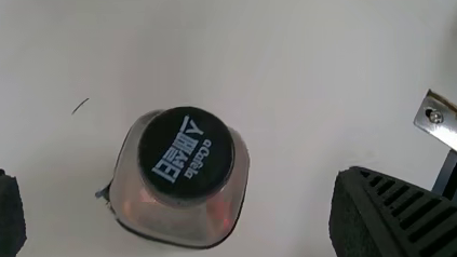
Prompt: A curtain is lowered over the photo from its top edge. Which of the black cap seen at (186, 144) or the bottle seen at (174, 192) gets covered first?
Response: The black cap

Prompt: Working up from the photo's lower edge, would the black cap seen at (186, 144) be met sooner than the bottle seen at (174, 192)?
Response: No

